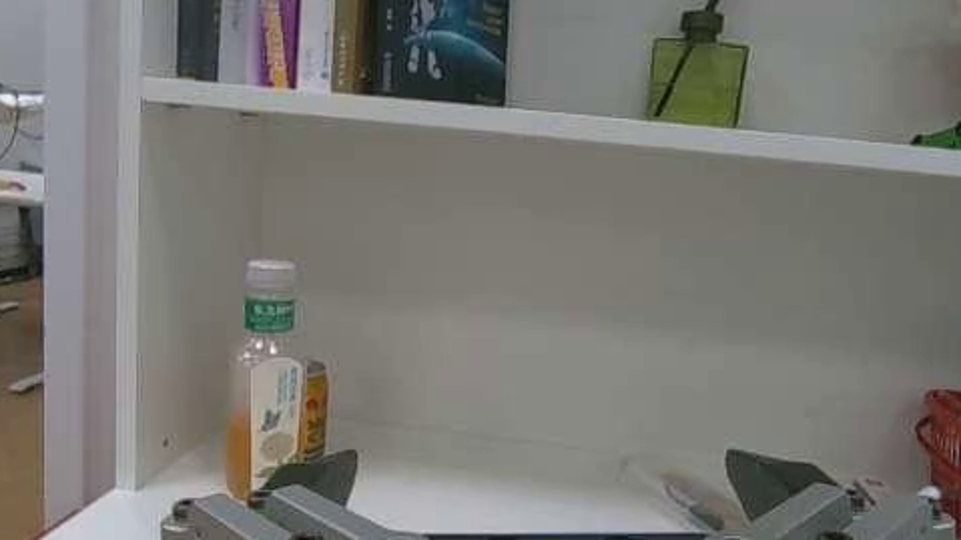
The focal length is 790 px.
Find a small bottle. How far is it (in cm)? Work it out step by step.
Position in the image: (711, 81)
Edges: (653, 62), (745, 72)
Size in pixels = √((745 − 653)² + (72 − 62)²) = 93 px
Real size ≈ 8.4 cm
Depth = focal length × real size ÷ size in pixels = 790 × 8.4 ÷ 93 = 71.4 cm
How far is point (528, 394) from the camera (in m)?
0.834
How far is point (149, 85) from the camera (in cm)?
59.1
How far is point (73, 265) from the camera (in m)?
0.874
